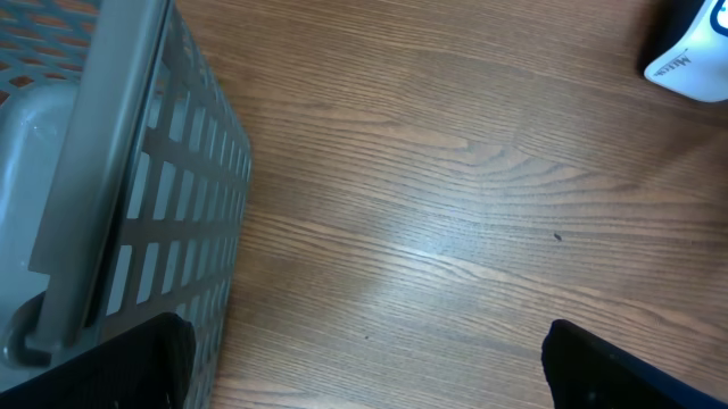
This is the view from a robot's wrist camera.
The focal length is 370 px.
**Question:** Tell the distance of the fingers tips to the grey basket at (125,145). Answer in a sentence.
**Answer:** I estimate 87 millimetres.

